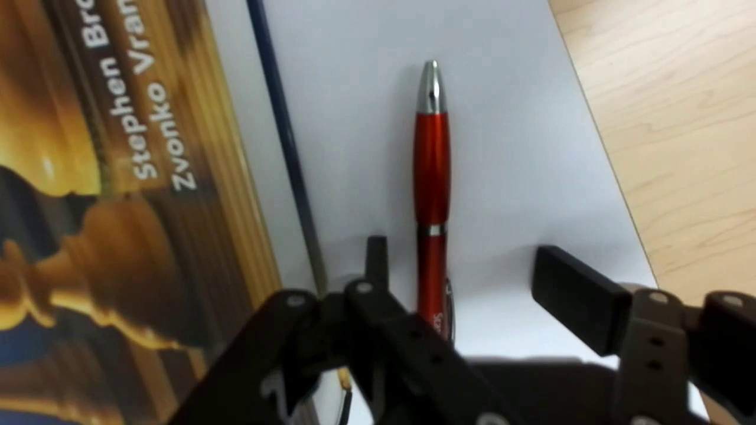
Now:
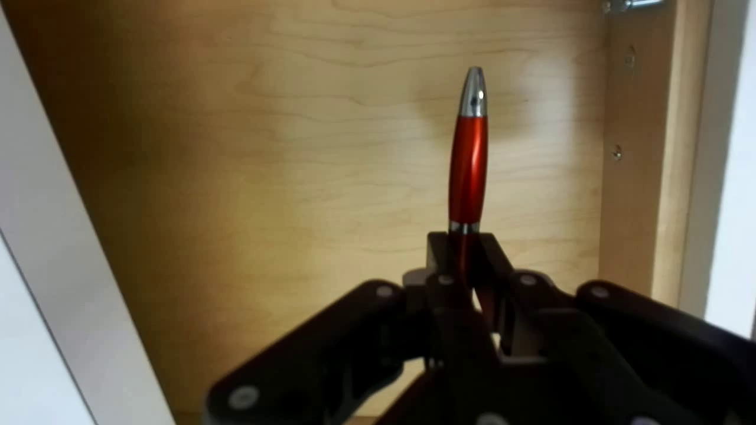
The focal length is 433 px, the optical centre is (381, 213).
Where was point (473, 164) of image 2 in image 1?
moved
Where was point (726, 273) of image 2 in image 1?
out of view
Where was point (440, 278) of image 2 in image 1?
on the gripper
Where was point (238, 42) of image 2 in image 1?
out of view
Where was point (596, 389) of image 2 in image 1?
on the gripper
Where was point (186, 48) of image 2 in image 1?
out of view
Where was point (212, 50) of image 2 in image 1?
out of view
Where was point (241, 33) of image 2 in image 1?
out of view
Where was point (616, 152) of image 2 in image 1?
out of view
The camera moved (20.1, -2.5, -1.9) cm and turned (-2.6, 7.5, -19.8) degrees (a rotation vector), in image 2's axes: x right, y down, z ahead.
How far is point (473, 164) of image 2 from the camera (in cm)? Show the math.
Same point in image 1: it moved, so can't triangulate
Estimated depth ≈ 14.6 cm
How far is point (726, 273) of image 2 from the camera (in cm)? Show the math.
Same point in image 1: out of view, so can't triangulate
Estimated depth ≈ 17.9 cm
